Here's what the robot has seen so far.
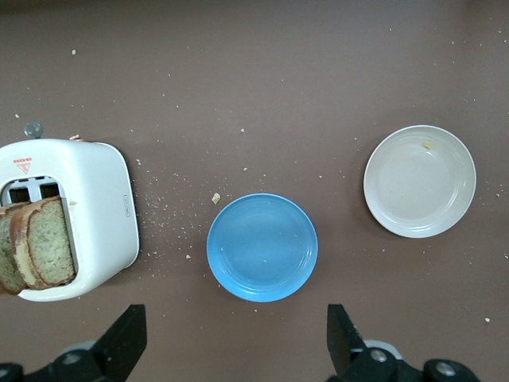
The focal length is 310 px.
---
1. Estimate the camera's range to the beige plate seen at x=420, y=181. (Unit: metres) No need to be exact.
I'd say 0.55 m.
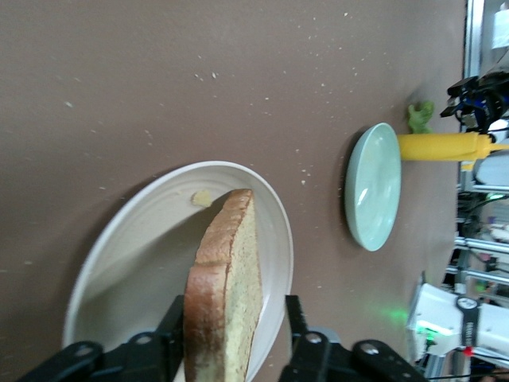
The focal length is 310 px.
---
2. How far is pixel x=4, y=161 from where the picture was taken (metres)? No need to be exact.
Estimated at 0.15 m.
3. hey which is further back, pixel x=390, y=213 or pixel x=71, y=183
Pixel x=390, y=213 is more distant.
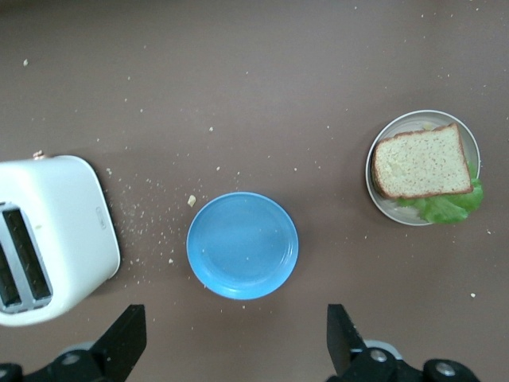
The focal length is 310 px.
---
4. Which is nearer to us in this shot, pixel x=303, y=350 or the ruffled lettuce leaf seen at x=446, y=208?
Looks like the ruffled lettuce leaf seen at x=446, y=208.
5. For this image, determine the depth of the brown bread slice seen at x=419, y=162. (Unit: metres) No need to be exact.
Around 0.49 m.
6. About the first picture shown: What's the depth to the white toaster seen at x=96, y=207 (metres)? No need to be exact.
It's 0.43 m away.
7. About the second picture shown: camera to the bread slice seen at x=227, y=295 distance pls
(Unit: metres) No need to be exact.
It's 0.14 m away.
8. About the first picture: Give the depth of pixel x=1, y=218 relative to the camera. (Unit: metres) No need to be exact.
Pixel x=1, y=218 sits about 0.37 m away.
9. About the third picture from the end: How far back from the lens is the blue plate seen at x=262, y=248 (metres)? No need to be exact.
0.57 m or so.
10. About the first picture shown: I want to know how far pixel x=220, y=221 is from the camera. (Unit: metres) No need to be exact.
It's roughly 0.55 m from the lens.
